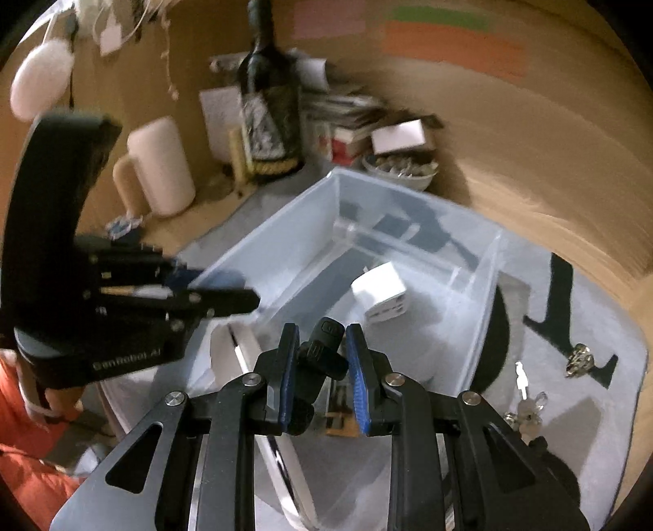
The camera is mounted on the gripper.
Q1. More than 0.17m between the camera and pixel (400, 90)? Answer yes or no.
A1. Yes.

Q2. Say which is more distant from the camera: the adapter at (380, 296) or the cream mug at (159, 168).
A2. The cream mug lies farther out.

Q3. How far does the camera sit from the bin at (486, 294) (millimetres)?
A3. About 127mm.

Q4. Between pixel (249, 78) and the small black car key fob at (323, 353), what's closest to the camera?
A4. The small black car key fob at (323, 353).

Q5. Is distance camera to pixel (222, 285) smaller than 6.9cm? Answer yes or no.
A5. No.

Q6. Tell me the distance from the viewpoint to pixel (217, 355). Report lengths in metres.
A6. It's about 0.139m away.

